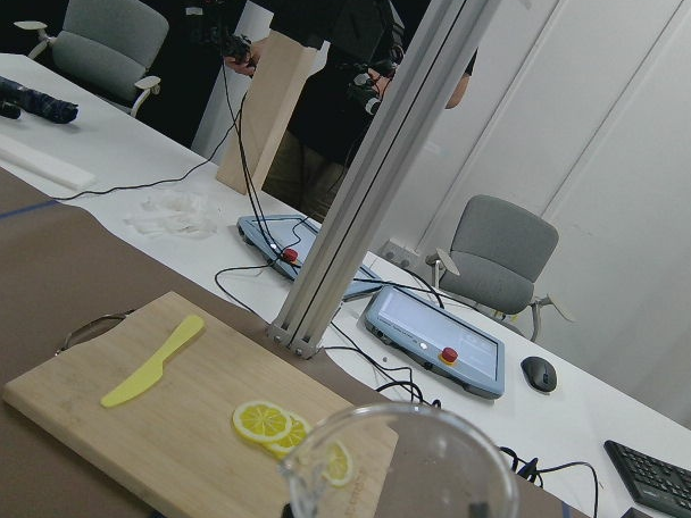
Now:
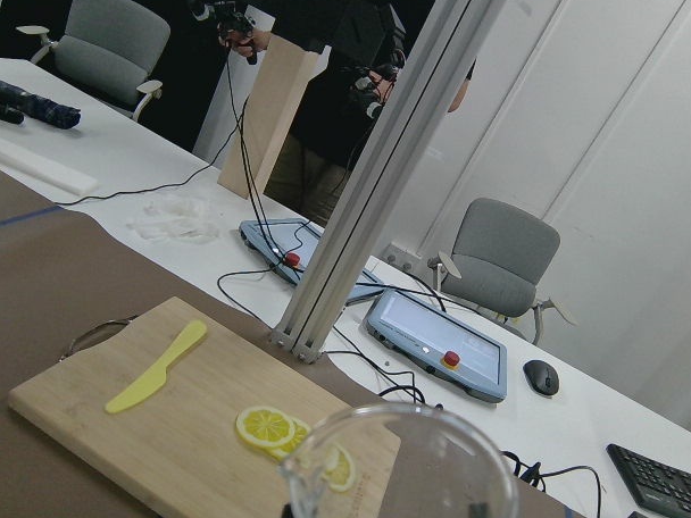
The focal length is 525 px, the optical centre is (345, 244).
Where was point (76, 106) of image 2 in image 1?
[74, 101]
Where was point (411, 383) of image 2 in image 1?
[409, 379]
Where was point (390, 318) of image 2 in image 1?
[388, 314]
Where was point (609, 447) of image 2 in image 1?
[606, 443]
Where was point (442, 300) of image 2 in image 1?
[440, 296]
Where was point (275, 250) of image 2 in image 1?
[273, 246]
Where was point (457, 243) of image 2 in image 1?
[455, 240]
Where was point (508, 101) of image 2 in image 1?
[507, 98]
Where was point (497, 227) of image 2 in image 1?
[495, 225]
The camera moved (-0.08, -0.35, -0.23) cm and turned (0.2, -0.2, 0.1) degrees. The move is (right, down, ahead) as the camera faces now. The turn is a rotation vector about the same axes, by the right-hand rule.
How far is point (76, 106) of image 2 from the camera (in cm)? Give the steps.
Same point in image 1: (74, 101)
Lens distortion: small
Without the rotation = (74, 101) rotated by (-0.2, 0.2, -0.1) degrees = (76, 104)
Disparity in y = 104 - 106 = -2 px, too small to triangulate
Depth by eye ≈ 139.5 cm
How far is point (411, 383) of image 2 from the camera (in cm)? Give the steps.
Same point in image 1: (409, 379)
Lens distortion: small
Without the rotation = (409, 379) rotated by (-0.2, 0.2, -0.1) degrees = (411, 381)
Disparity in y = 381 - 383 = -2 px, too small to triangulate
Depth by eye ≈ 93.4 cm
